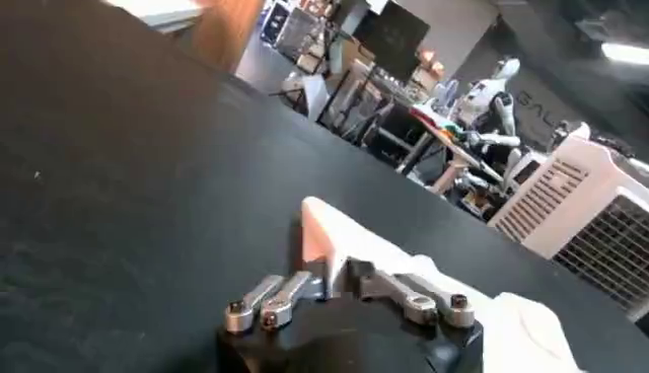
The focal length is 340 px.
Report the depth value at the spot at pixel 363,176. (Unit: m) ~0.49 m
Nearer to camera: the spot at pixel 567,45, or the spot at pixel 572,208? The spot at pixel 572,208
How far back from the lens is the spot at pixel 350,187? (Unit: m) ~0.43 m
Is the spot at pixel 193,98 less than 0.2 m out from the lens? Nope
